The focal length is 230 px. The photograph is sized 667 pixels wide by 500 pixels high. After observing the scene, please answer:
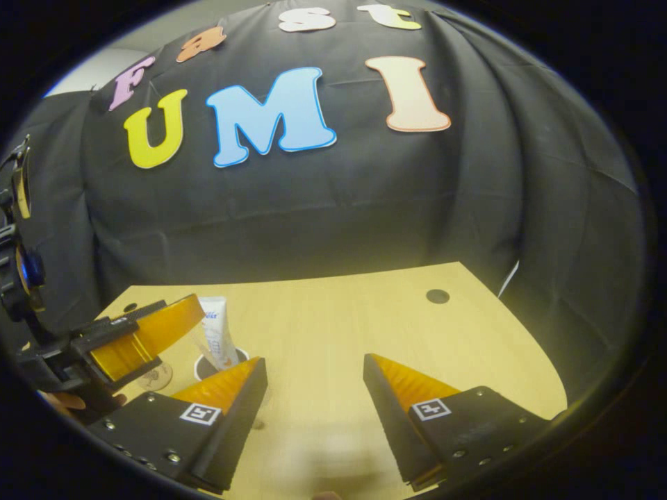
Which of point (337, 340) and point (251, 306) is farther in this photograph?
point (251, 306)

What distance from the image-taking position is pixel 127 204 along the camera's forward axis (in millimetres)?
596

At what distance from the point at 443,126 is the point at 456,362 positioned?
631 millimetres

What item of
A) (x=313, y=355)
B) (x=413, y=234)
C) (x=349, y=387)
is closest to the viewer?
(x=349, y=387)

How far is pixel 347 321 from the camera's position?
1.397 ft

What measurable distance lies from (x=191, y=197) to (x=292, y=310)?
1.704ft

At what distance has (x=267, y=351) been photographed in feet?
1.18

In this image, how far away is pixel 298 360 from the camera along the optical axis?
33.6 centimetres

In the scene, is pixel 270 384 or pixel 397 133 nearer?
pixel 270 384

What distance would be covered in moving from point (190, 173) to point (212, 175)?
3.71 inches

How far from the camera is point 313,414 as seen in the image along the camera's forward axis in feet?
0.75

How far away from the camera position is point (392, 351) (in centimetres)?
33.6

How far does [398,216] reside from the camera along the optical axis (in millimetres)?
588

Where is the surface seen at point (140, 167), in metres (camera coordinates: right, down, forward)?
(-0.714, -0.369, 0.547)

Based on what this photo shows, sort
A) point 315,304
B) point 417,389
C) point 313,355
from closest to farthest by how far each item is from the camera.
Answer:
point 417,389 → point 313,355 → point 315,304

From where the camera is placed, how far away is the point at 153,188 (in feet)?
1.92

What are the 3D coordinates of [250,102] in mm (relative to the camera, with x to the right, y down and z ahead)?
(-230, -499, 489)

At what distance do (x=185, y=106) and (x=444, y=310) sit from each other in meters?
1.01

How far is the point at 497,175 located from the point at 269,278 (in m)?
0.80

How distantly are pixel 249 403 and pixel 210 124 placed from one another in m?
0.76

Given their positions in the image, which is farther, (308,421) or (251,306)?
(251,306)

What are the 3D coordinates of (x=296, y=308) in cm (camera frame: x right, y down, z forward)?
(-8.2, 15.0, 48.4)

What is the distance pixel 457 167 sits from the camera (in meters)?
0.52
